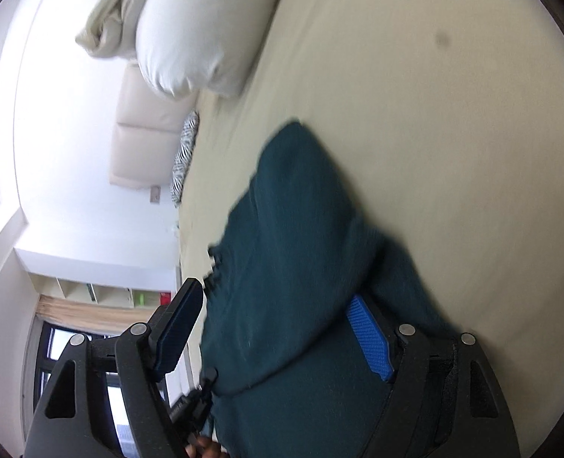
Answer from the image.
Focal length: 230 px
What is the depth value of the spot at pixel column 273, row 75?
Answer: 21cm or so.
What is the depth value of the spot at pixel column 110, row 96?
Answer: 119cm or so.
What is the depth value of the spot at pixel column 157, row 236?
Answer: 213cm or so.
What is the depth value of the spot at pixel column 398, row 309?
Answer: 9cm or so.
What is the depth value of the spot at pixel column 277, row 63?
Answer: 21cm or so.
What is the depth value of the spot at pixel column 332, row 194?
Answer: 12cm or so.
